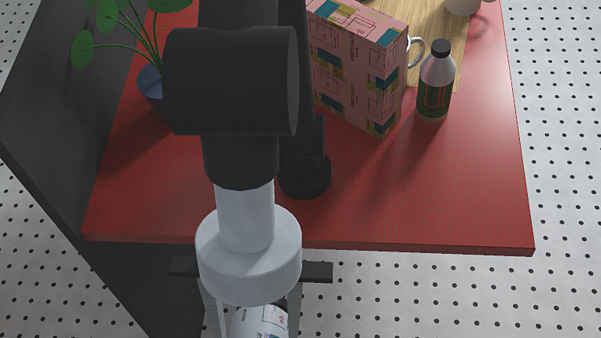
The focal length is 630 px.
Is pixel (171, 290) farther from the camera than the jar at (259, 335), or is it the other way around?
A. the jar at (259, 335)
B. pixel (171, 290)

B. pixel (171, 290)

I want to know how far the bottle at (436, 82) is from the camera.
A. 11 cm
B. 24 cm
C. 49 cm
D. 101 cm

D. 101 cm

Between the box at (355, 60) and pixel (494, 0), which is at greater depth?
A. pixel (494, 0)
B. the box at (355, 60)

A. pixel (494, 0)

